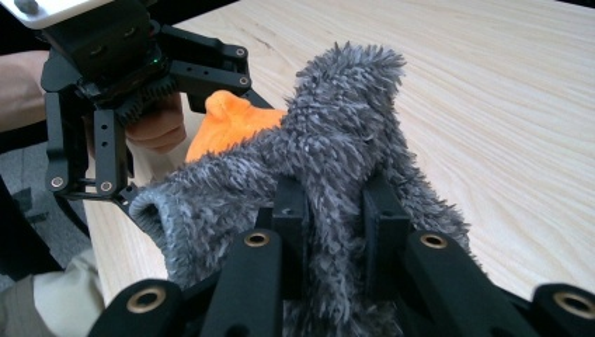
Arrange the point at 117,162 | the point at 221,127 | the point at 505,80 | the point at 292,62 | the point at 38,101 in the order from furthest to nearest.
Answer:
the point at 292,62 → the point at 505,80 → the point at 38,101 → the point at 117,162 → the point at 221,127

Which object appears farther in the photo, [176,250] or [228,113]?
[228,113]

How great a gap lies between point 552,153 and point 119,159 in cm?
30.5

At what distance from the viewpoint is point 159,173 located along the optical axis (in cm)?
27.6

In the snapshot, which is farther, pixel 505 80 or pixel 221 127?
pixel 505 80

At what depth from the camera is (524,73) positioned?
30.8 centimetres

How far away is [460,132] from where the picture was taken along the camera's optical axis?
26.3cm

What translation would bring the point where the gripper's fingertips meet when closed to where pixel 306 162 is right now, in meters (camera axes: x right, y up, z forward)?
(-0.006, 0.008, -0.028)

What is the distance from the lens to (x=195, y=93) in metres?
0.195

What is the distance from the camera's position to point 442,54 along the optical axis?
0.350 metres

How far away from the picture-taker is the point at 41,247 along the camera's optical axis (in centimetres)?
42.7

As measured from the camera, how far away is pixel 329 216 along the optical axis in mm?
80

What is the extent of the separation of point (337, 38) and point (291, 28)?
79 mm

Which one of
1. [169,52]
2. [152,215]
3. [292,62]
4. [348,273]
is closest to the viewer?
[348,273]

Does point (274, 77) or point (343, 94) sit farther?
point (274, 77)

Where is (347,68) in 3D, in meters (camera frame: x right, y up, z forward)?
(0.015, 0.030, 0.090)

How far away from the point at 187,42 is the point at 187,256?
15.5cm

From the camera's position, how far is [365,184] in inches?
3.38

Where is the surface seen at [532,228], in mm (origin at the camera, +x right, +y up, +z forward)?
(154, -39, 198)

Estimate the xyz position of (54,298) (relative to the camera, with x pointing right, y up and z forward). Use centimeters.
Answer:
(-23.6, -12.7, 29.4)

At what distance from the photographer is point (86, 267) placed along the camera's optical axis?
0.323m

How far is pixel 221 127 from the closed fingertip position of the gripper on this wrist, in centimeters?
5.3

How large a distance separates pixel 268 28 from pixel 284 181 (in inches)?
16.67

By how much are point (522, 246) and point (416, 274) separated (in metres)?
0.178

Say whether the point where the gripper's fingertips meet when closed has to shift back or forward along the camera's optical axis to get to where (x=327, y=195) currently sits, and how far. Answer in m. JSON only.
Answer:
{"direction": "back", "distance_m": 0.030}

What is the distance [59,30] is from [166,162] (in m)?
0.155

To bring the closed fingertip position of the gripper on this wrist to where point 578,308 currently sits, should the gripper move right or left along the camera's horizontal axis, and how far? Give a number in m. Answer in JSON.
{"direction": "right", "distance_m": 0.041}
